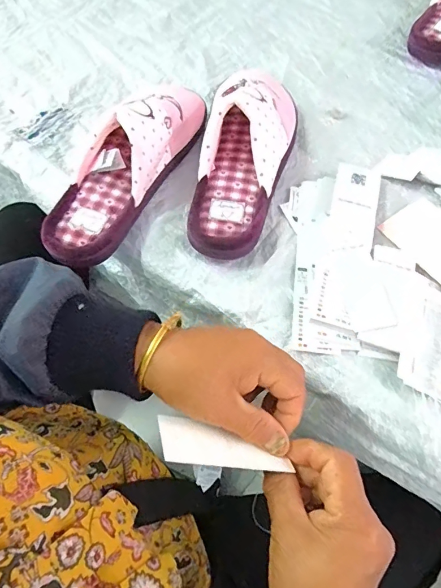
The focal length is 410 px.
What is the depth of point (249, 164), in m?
0.388
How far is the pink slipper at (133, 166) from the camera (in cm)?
42.5
